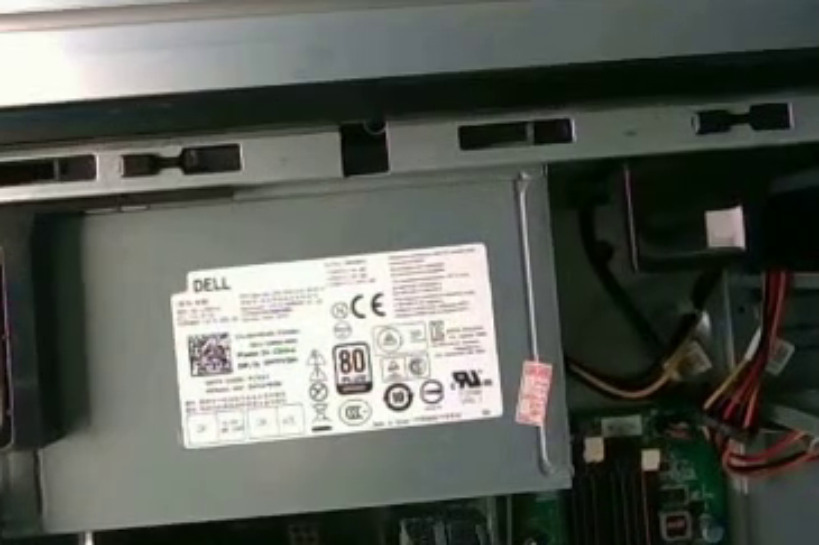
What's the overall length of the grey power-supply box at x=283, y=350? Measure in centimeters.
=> roughly 12.0 cm
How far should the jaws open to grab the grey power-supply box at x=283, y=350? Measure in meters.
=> roughly 0.078 m
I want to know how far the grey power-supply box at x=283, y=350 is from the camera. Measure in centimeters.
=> roughly 21.4 cm
